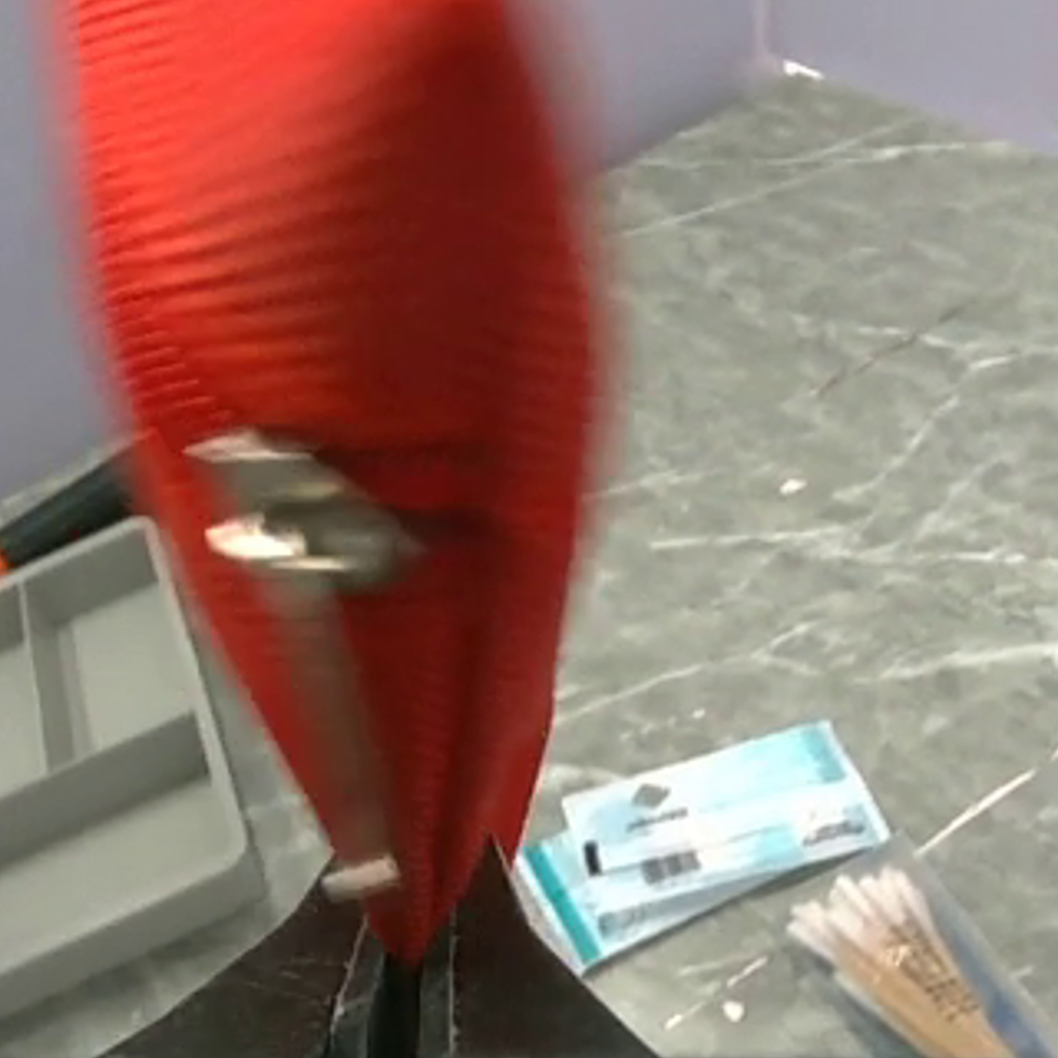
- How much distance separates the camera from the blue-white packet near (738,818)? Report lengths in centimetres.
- around 46.0 centimetres
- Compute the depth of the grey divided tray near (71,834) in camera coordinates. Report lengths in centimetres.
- around 54.9 centimetres
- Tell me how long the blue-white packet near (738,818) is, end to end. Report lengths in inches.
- around 4.1 inches
